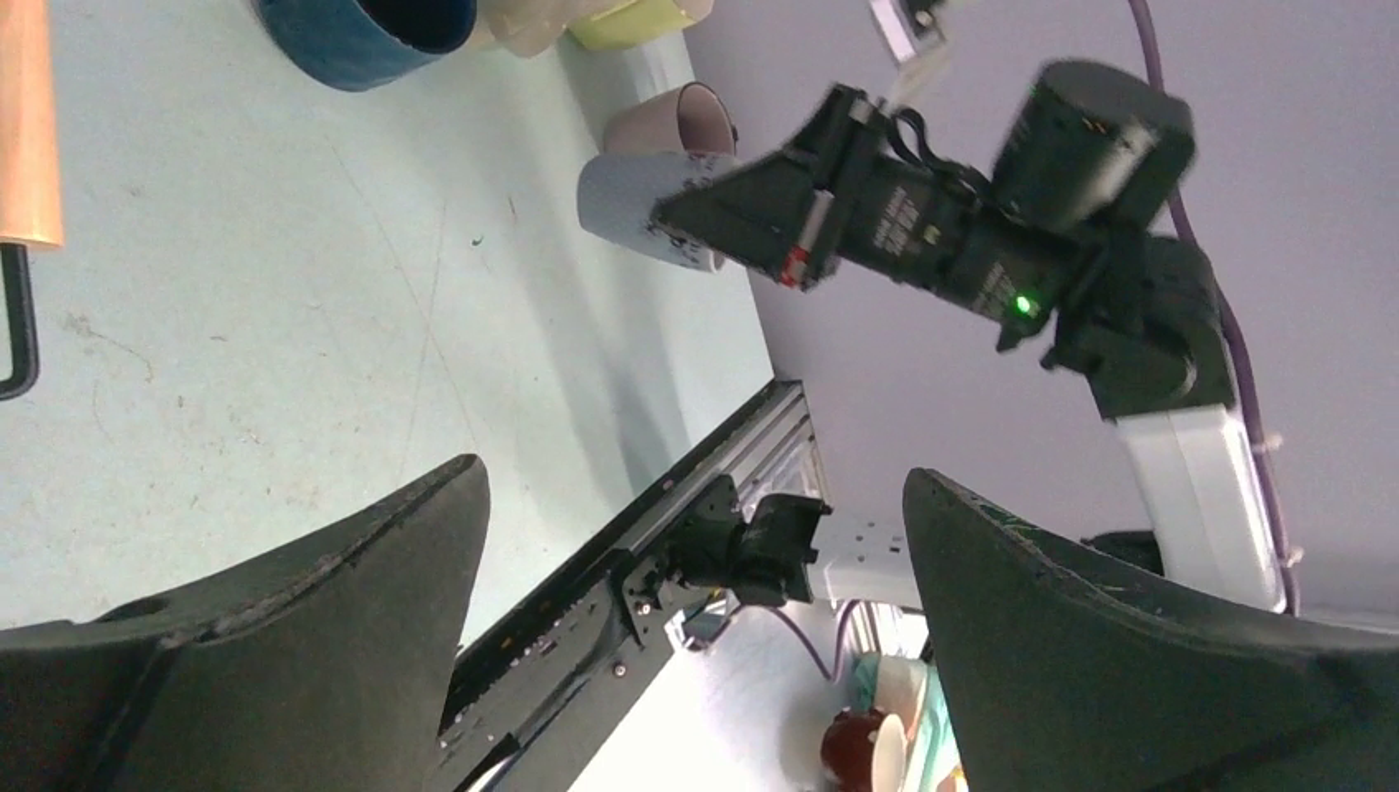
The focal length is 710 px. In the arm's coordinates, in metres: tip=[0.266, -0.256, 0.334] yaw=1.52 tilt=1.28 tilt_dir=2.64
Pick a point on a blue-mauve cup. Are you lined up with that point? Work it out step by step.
Blue-mauve cup: pixel (357, 42)
Where the gripper would land if it went straight down: (134, 500)
Error right in the image ≈ 0.057 m
Error up in the image ≈ 0.245 m
Image right, in the arm's axes = (cos(yaw), sin(yaw)) = (cos(1.52), sin(1.52)) = (0.051, 0.999)
Image up, in the arm's axes = (-sin(yaw), cos(yaw)) = (-0.999, 0.051)
Move = error right × image right + error up × image up = 0.057 × (0.051, 0.999) + 0.245 × (-0.999, 0.051) = (-0.242, 0.069) m
Goal = tip + move = (0.266, -0.256) + (-0.242, 0.069) = (0.024, -0.187) m
Length of the move = √((-0.242)² + 0.069²) = 0.252 m
Lined up (within 0.02 m)? 0.252 ≥ 0.02, so no
